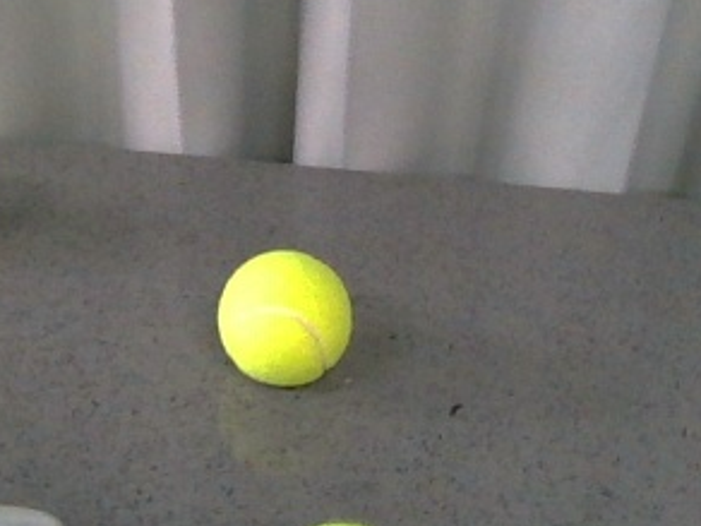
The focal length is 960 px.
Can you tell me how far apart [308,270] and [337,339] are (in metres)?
0.037

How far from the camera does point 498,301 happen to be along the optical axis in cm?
57.6

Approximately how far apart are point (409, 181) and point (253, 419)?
26.0cm

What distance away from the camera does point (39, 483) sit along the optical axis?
1.421 feet

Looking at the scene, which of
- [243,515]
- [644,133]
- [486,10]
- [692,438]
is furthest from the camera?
[644,133]

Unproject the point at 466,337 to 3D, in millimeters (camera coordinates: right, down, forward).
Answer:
(63, 40, 546)

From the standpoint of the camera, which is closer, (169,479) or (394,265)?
(169,479)

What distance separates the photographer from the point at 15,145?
2.226ft

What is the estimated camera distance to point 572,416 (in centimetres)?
50.3

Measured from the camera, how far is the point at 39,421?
0.465 meters

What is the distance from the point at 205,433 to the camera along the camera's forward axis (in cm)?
46.9

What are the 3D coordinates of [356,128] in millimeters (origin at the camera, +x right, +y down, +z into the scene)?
(4, -94, 665)

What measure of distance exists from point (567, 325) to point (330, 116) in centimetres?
21.5

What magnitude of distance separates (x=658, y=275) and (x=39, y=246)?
383 millimetres

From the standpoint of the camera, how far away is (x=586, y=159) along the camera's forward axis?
26.95 inches

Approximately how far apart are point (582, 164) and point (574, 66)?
7.6 cm

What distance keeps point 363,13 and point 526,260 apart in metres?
0.187

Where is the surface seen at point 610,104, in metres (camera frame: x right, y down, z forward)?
(0.173, -0.107, 0.655)

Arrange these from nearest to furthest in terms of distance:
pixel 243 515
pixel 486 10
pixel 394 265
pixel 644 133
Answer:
1. pixel 243 515
2. pixel 394 265
3. pixel 486 10
4. pixel 644 133

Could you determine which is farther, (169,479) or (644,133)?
(644,133)

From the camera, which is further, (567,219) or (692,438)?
(567,219)

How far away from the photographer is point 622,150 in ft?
2.227

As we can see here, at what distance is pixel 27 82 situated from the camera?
2.249 feet
